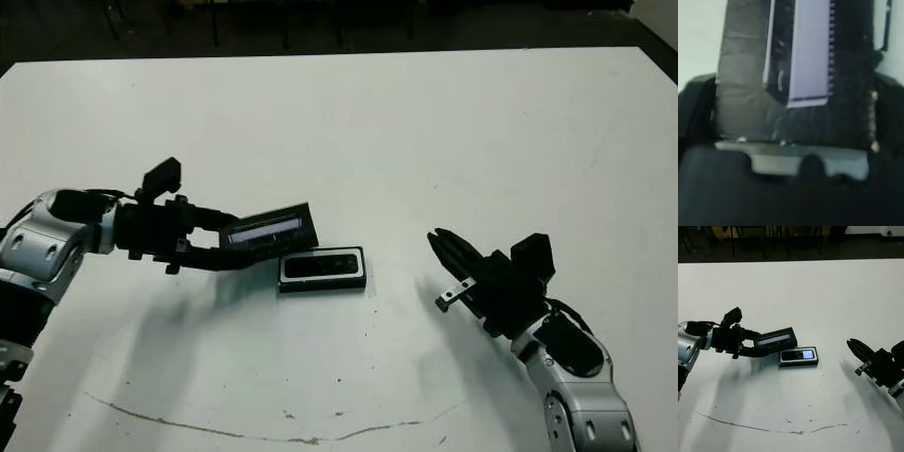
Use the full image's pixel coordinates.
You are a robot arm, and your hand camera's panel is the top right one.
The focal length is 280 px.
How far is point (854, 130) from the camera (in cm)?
9.2
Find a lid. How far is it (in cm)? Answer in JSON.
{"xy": [797, 16], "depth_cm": 10.5}
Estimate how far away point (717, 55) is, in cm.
15.7
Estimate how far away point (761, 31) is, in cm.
10.3
